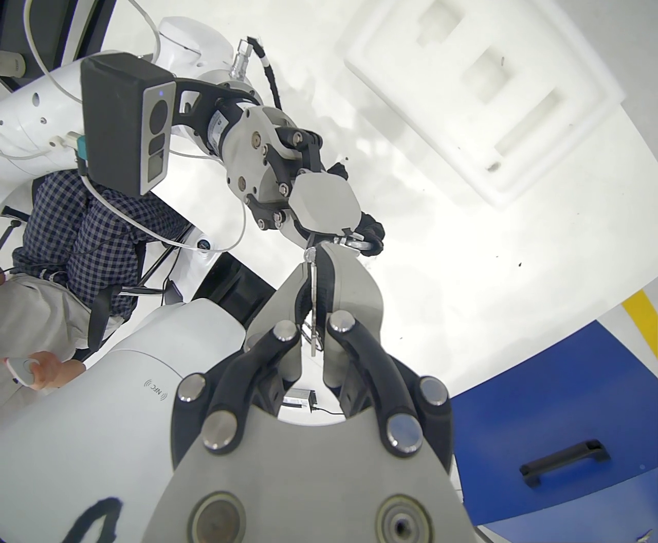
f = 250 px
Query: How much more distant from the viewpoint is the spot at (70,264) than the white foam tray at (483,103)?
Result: approx. 35.4 cm
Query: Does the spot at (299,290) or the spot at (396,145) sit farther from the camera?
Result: the spot at (396,145)
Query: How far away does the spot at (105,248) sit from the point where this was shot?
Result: approx. 66.2 cm
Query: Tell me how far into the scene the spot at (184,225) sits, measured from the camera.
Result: approx. 97.5 cm
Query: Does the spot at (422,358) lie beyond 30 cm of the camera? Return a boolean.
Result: true
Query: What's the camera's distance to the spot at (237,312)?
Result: approx. 96.9 cm
